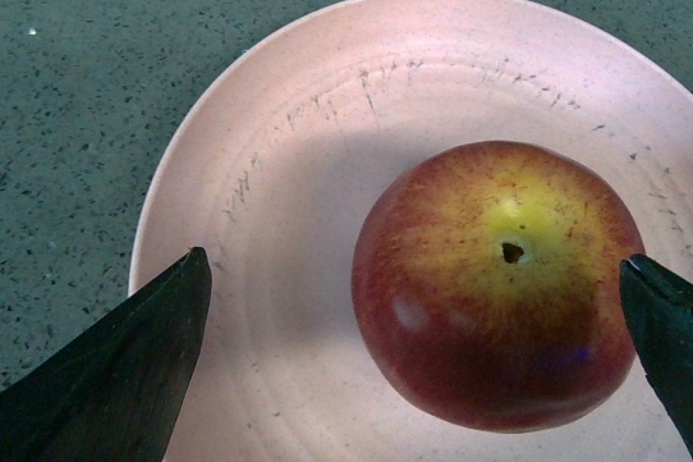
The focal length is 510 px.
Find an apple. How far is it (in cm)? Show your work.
Pixel: (490, 250)
Endpoints: (483, 429), (508, 141)
Size in the image = √((508 − 483)² + (429 − 141)²) = 289 px
Real size ≈ 6.8 cm
Depth = focal length × real size / size in the image = 510 × 6.8 / 289 = 12.0 cm
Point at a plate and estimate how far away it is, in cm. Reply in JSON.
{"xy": [380, 81], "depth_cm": 21.5}
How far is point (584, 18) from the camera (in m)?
0.259
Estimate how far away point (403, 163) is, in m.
0.200
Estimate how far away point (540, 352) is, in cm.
10.6
